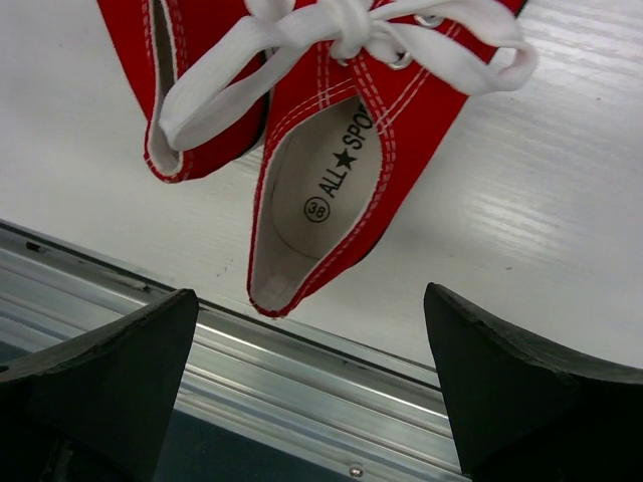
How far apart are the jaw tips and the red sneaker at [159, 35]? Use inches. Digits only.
4.2
